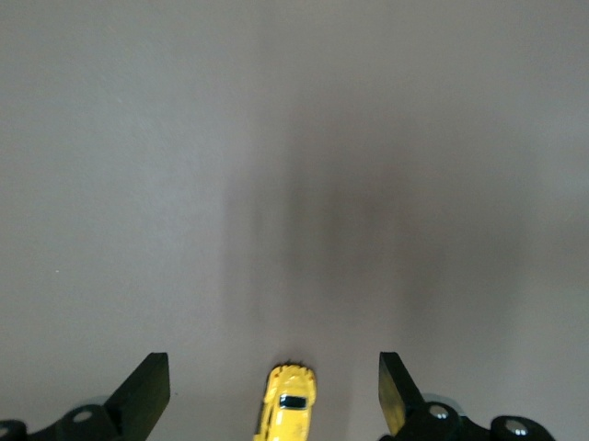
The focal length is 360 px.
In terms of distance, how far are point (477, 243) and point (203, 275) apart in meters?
0.253

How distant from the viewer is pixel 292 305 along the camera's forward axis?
0.319 m

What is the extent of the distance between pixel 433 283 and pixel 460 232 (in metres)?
0.054

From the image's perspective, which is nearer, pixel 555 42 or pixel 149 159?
pixel 149 159

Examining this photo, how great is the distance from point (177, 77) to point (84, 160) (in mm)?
97

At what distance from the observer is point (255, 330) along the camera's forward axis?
318 mm

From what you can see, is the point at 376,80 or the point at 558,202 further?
the point at 558,202

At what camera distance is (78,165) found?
0.903 feet

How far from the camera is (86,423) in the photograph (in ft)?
0.329

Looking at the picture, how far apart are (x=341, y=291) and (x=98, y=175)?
225 millimetres

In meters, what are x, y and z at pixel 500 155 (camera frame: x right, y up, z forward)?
(0.186, 0.063, 0.326)

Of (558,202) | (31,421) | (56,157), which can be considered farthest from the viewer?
(558,202)

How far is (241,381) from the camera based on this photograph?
324 millimetres

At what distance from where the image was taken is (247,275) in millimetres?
309

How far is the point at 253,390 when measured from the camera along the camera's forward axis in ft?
1.073

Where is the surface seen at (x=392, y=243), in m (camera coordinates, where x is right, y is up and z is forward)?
(0.086, -0.018, 0.324)

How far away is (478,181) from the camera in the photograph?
0.326 metres
